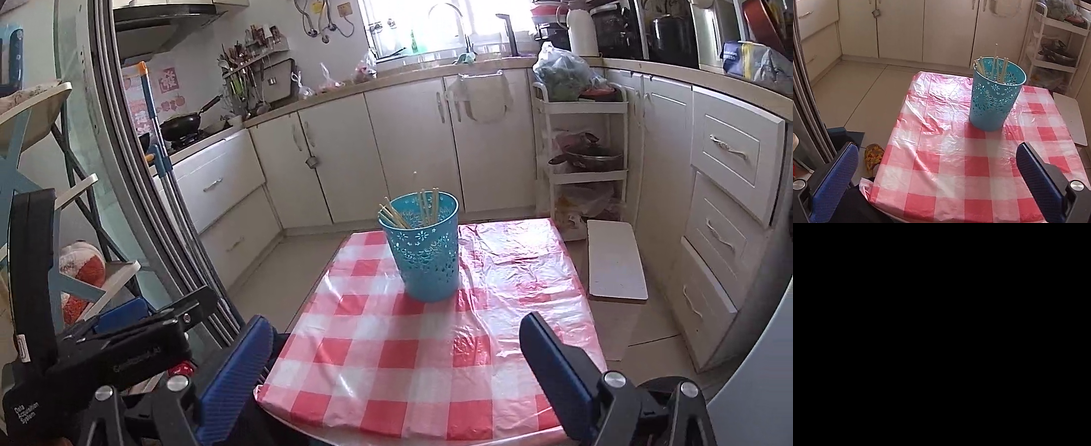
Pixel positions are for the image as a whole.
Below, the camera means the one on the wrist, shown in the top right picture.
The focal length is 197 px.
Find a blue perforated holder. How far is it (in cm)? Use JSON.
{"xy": [996, 93], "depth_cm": 42.0}
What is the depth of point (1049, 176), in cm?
7.4
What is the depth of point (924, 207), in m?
0.315
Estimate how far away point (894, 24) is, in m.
1.395
